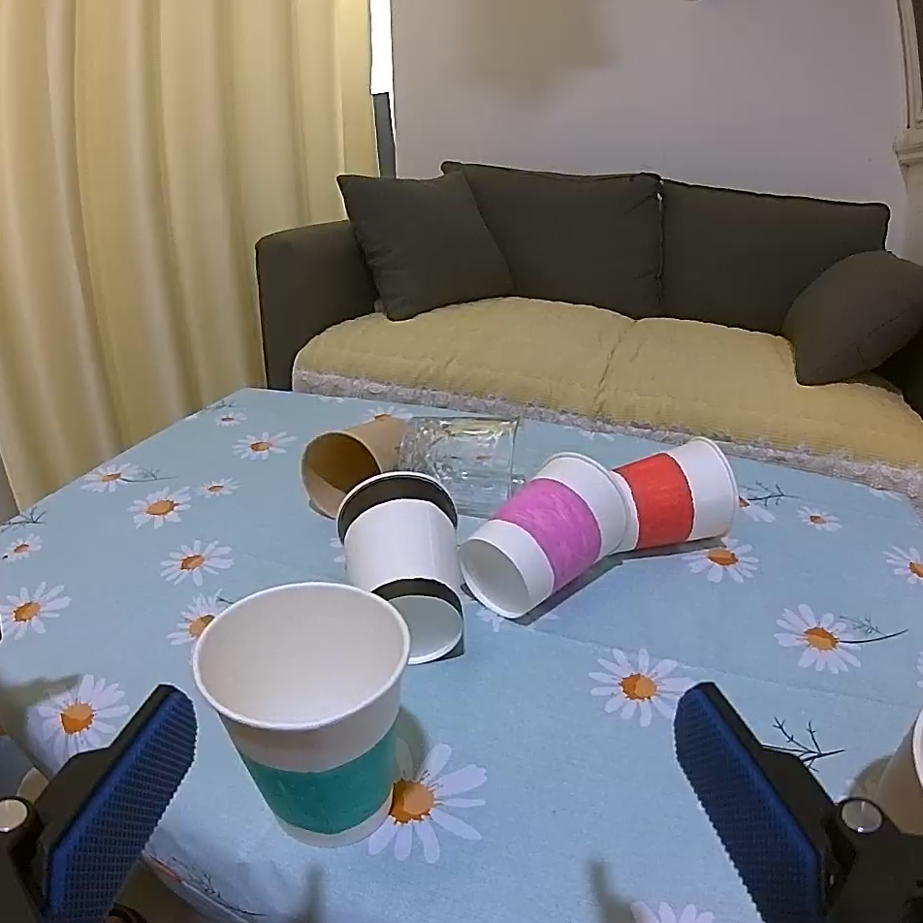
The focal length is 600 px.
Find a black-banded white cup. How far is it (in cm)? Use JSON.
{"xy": [397, 525], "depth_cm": 31.8}
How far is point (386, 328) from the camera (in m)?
1.057
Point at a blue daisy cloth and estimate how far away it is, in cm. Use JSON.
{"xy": [547, 910], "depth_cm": 18.9}
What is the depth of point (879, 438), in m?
0.676
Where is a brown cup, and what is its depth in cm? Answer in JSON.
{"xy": [337, 460], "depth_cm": 45.5}
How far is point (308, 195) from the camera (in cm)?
134.1
